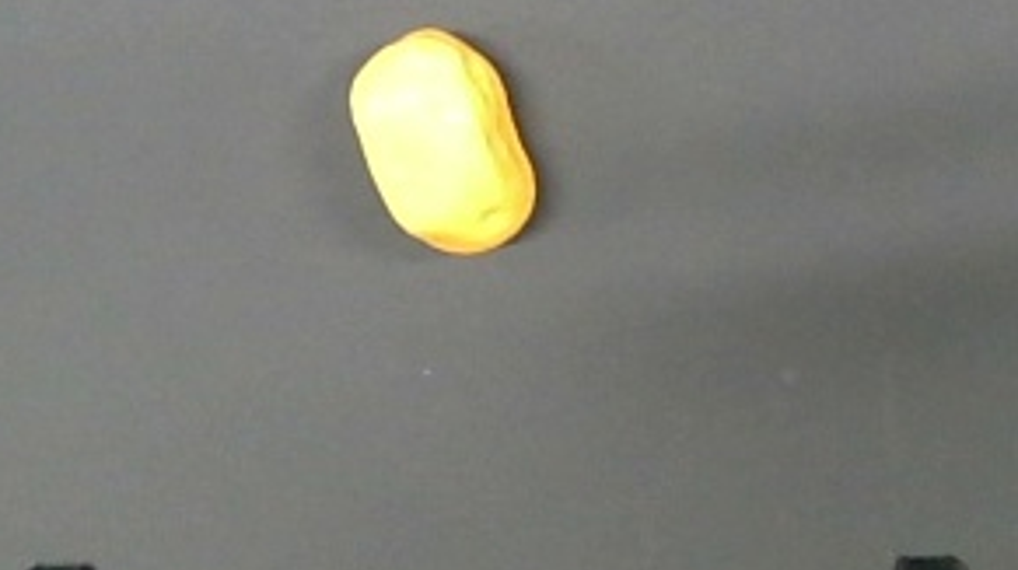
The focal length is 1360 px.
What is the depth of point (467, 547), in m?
0.606
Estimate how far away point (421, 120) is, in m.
0.525
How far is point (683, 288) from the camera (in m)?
0.584
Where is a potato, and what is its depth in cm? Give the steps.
Pixel: (442, 145)
Opposite edges: (403, 37), (484, 253)
Apparent size = √((484 − 403)² + (253 − 37)²) = 231 px
Real size ≈ 9.2 cm
Distance from the camera = focal length × real size ÷ apparent size = 1360 × 9.2 ÷ 231 = 54.2 cm
